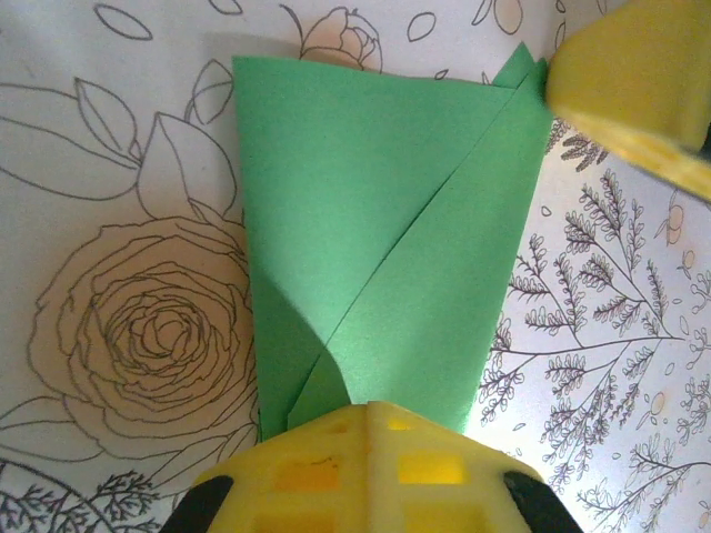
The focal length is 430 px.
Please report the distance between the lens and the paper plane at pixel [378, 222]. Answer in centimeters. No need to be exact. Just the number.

9

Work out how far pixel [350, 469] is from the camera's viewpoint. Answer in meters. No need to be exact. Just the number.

0.07

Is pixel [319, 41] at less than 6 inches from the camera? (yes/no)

Yes

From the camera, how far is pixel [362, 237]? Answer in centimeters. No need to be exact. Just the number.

9

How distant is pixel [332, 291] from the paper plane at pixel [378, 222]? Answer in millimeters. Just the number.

17

